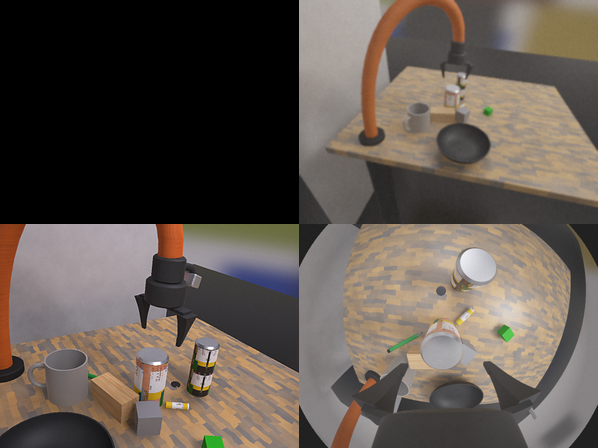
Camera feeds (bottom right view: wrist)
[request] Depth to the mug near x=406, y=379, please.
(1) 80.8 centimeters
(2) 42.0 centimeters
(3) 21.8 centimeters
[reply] 3
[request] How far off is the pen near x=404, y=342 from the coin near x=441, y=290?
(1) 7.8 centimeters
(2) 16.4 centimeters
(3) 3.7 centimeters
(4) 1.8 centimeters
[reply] 2
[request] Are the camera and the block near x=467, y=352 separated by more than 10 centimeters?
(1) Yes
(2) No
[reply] 1
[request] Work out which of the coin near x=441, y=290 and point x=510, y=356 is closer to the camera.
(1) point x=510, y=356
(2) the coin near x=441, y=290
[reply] 2
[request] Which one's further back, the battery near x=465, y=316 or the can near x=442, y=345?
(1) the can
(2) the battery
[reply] 2
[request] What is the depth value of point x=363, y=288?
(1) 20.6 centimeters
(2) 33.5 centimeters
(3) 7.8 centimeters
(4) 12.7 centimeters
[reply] 1
